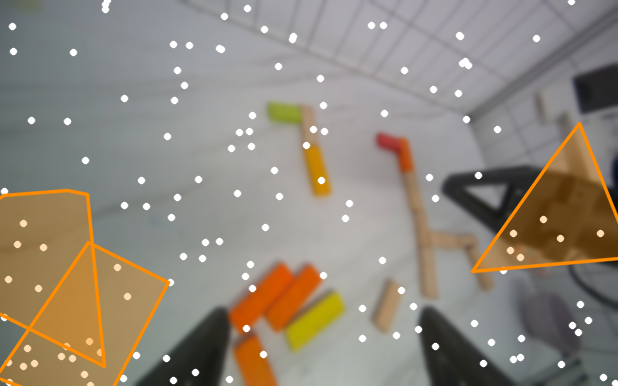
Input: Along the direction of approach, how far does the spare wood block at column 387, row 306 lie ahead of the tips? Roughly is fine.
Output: about 18 cm
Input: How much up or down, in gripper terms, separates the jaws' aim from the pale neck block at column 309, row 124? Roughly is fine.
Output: 1 cm up
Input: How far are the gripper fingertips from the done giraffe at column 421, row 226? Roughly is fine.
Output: about 42 cm
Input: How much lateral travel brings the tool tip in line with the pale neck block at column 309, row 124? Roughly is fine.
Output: 2 cm to the left
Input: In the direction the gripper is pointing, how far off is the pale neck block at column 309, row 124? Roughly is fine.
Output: about 37 cm
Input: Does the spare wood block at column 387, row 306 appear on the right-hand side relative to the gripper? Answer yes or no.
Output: yes
